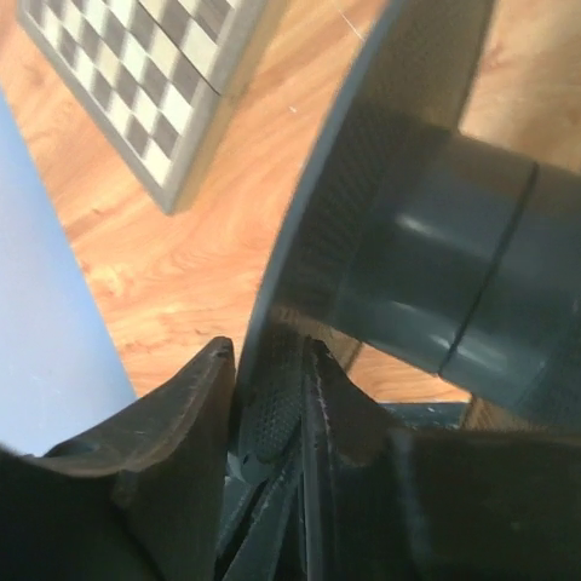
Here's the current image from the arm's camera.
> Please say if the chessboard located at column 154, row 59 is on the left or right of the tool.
Left
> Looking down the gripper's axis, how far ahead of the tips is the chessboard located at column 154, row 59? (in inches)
About 12.9 inches
